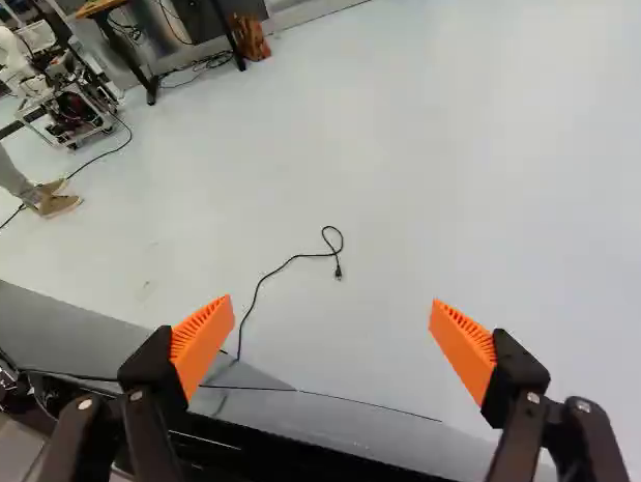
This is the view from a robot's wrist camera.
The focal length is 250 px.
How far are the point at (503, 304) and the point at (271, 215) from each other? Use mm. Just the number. 1111
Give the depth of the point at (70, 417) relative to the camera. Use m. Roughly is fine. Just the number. 0.09
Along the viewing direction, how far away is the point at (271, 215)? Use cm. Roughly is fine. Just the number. 134
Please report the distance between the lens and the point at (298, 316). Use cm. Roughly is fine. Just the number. 101
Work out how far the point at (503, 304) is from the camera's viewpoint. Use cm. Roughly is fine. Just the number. 86
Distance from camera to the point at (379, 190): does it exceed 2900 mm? No.
